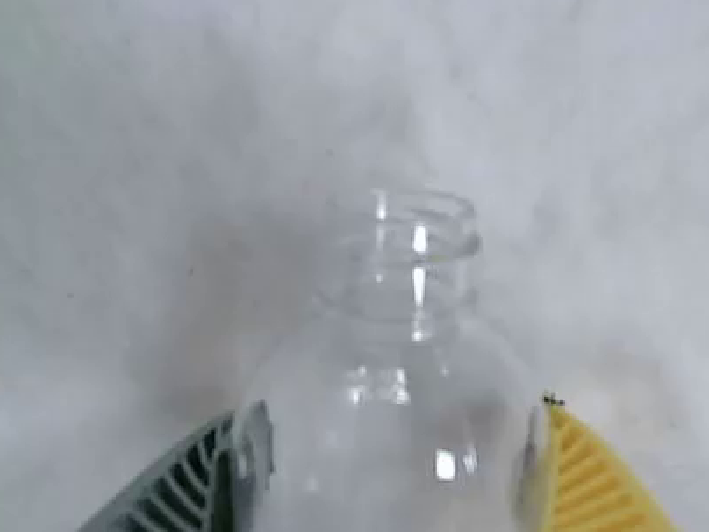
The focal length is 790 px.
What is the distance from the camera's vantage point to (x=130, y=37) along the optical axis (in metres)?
0.123

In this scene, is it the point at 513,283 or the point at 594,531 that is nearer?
the point at 594,531

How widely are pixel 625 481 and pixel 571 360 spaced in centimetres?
3.3

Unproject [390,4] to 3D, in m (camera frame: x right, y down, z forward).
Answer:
(0.005, -0.039, 0.122)

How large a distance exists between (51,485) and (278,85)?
79 mm

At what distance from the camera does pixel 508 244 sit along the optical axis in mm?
129

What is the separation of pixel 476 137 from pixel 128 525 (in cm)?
7.6

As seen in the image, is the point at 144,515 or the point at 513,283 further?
the point at 513,283

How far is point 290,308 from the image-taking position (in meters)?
0.131

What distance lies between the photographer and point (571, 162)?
0.414 feet

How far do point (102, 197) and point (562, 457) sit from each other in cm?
8.1

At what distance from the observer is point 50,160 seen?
12.7cm

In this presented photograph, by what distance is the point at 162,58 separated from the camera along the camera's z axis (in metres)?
0.124

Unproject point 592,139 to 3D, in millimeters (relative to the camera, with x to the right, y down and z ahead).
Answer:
(37, -20, 126)

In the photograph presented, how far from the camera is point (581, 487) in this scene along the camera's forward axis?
0.103 m

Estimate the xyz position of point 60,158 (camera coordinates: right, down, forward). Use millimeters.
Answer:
(-46, -17, 127)

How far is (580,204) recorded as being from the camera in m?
0.128

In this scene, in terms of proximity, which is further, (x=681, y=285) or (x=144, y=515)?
(x=681, y=285)

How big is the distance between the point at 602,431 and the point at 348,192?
60 millimetres

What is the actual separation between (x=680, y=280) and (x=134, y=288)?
0.294ft

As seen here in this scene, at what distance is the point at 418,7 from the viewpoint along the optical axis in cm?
12.2
